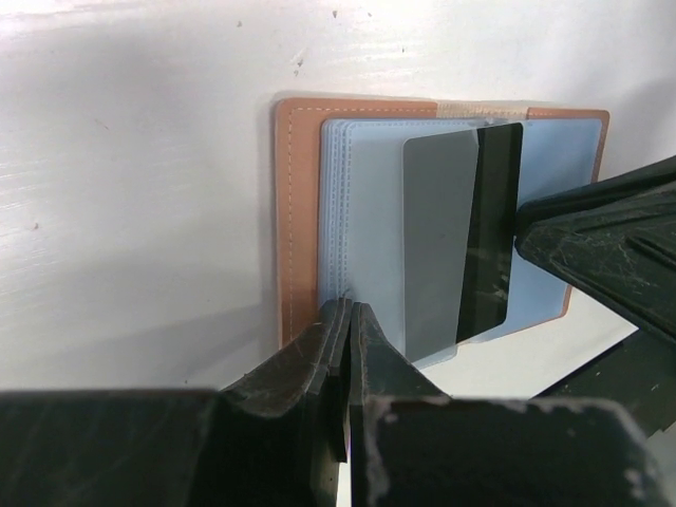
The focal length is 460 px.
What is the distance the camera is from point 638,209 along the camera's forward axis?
0.143 meters

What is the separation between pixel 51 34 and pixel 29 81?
1.1 cm

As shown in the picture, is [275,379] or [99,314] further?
[99,314]

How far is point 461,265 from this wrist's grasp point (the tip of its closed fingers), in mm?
52

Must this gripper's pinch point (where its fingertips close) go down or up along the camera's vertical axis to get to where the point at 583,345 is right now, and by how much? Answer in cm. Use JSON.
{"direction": "down", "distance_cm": 3.7}

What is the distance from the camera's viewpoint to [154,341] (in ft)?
0.448

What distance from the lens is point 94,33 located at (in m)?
0.106

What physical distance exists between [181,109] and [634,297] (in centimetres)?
15.5

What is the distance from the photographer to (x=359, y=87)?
140 mm

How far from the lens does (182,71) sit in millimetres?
116

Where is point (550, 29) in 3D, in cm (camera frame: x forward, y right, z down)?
(16.9, 8.1, -8.6)

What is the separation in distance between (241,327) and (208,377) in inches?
0.76

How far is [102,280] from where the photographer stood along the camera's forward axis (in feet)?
0.408

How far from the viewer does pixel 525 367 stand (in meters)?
0.241

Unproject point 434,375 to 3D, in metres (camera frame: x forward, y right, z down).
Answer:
(0.201, 0.043, 0.054)

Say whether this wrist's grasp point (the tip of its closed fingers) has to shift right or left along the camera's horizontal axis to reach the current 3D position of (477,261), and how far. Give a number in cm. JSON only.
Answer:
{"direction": "right", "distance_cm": 5.1}

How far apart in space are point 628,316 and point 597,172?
87 mm

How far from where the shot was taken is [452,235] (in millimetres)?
167

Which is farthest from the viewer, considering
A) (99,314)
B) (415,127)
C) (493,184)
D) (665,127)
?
(665,127)

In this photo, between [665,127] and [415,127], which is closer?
[415,127]

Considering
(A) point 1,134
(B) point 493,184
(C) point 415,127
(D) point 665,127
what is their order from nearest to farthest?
(A) point 1,134
(C) point 415,127
(B) point 493,184
(D) point 665,127

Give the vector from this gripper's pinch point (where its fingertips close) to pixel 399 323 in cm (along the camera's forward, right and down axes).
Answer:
(2.0, 1.8, 0.8)

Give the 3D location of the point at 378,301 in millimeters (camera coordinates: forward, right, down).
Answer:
(160, 14, 17)

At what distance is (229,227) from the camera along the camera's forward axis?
0.136 m

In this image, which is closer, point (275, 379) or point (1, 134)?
point (275, 379)

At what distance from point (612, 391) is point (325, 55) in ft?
0.972

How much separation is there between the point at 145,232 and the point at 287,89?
2.18 inches
